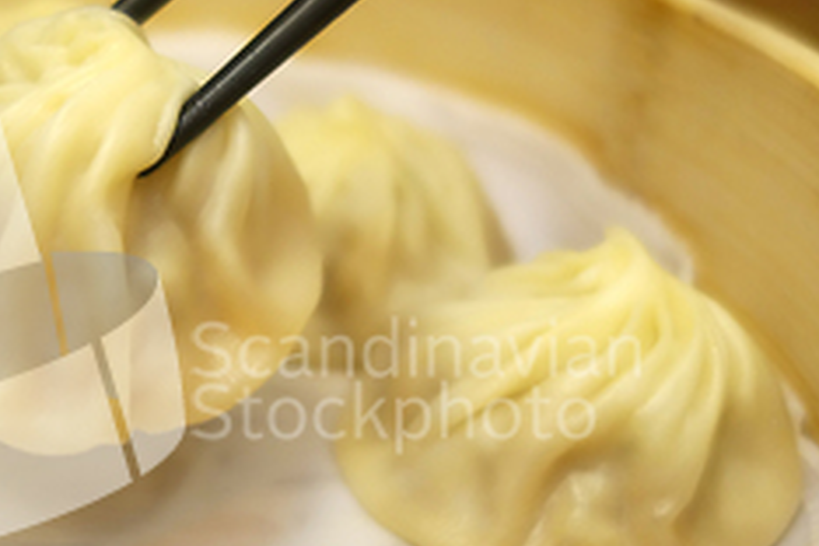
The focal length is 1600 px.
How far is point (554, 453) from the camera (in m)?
0.184
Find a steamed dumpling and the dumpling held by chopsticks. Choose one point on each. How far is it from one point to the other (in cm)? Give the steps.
Steamed dumpling: at (582, 435), depth ≈ 18.5 cm
Dumpling held by chopsticks: at (166, 215), depth ≈ 16.6 cm
Gap in the image plane ≈ 5.4 cm
Depth gap = 18.5 - 16.6 = 1.9 cm
Total distance = √(gap in the image plane² + depth gap²) = √(5.4² + 1.9²) = 5.7 cm
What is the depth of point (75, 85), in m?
0.162
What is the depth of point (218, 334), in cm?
17.1
